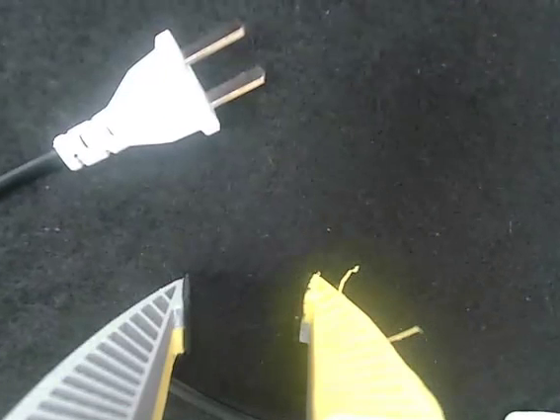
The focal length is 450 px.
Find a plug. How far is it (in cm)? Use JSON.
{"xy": [159, 104], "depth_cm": 10.6}
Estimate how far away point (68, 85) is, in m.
0.12
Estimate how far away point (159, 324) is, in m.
0.11
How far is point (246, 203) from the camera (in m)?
0.13
